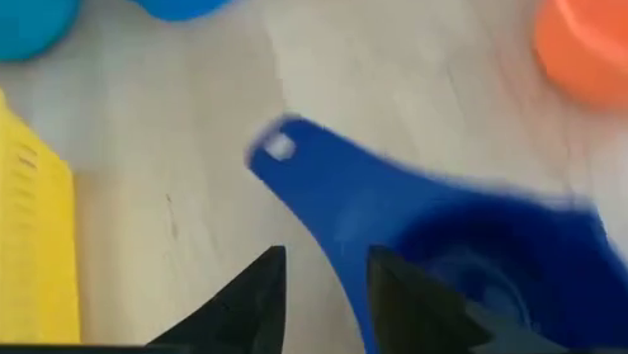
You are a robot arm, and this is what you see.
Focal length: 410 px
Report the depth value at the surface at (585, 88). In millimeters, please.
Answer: 171
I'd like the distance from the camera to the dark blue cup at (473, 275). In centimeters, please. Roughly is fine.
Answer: 16
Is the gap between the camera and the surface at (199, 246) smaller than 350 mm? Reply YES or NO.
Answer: YES
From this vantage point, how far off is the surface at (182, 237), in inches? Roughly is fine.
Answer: 7
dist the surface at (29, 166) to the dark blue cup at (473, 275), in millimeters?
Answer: 181
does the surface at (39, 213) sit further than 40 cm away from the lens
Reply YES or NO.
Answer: NO
